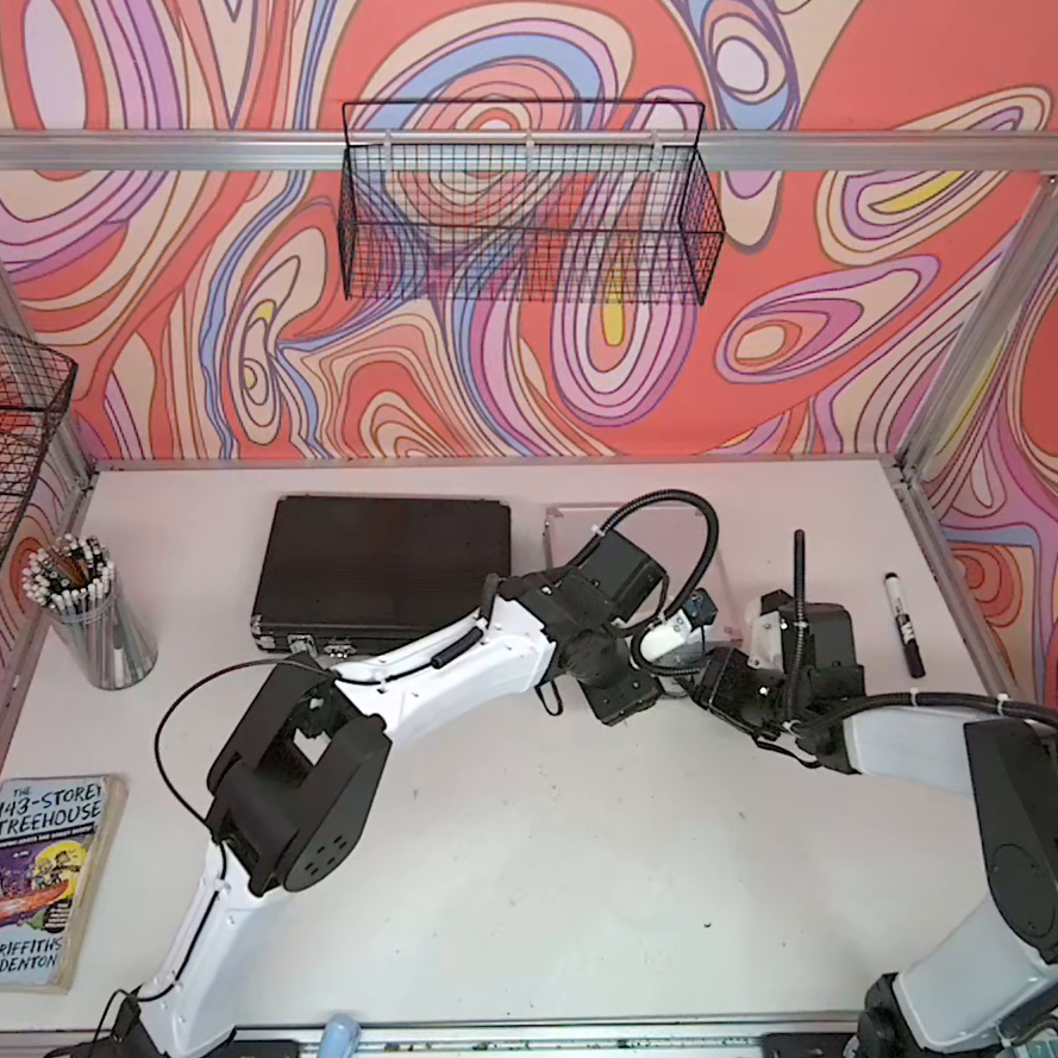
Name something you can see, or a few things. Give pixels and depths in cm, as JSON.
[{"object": "clear plastic pencil jar", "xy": [70, 574], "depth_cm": 91.1}, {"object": "treehouse children's book", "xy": [39, 871], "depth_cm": 83.9}, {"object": "small blue cylinder", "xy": [338, 1038], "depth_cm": 74.1}]
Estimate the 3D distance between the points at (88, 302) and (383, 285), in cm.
35.9
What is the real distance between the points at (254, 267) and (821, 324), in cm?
70.7
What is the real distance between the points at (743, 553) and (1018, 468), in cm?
33.5
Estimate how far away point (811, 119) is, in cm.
91.0
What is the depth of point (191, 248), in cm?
100.7
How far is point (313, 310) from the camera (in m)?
1.081
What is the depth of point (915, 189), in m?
0.965
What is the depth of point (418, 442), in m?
1.237
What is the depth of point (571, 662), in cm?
68.5
